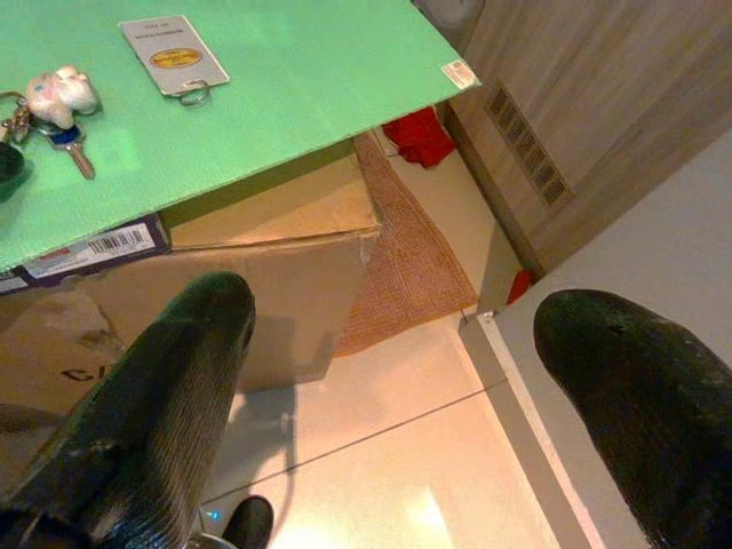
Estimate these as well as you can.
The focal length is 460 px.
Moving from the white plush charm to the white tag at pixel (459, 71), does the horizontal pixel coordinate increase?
yes

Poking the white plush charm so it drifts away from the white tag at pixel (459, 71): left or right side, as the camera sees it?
right

